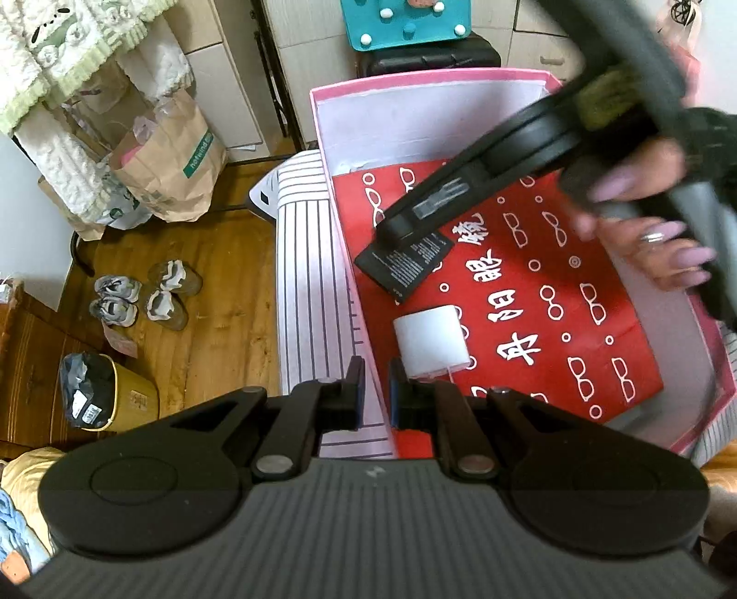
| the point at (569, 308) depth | 225 mm |
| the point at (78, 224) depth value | 896 mm |
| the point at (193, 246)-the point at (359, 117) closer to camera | the point at (359, 117) |
